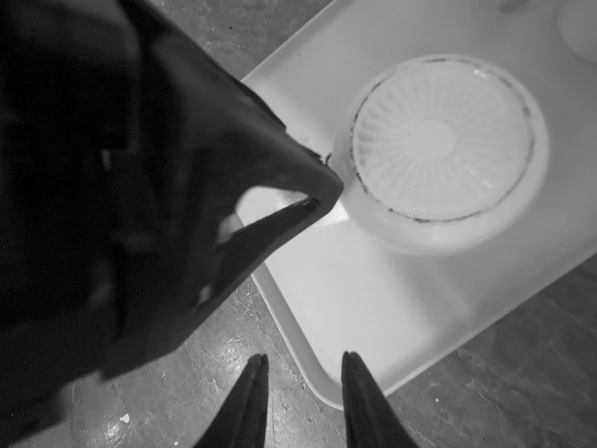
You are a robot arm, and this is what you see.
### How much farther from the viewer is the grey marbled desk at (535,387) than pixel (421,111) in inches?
1.5 inches more distance.

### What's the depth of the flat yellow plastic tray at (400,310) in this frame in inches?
7.0 inches.

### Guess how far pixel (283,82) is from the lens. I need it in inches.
Roughly 9.6 inches.

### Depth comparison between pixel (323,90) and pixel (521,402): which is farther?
My answer is pixel (323,90).

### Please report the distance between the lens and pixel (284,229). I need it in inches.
I'd estimate 3.5 inches.

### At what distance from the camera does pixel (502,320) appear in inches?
It's about 6.4 inches away.

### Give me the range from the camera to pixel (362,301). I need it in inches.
It's roughly 7.3 inches from the lens.

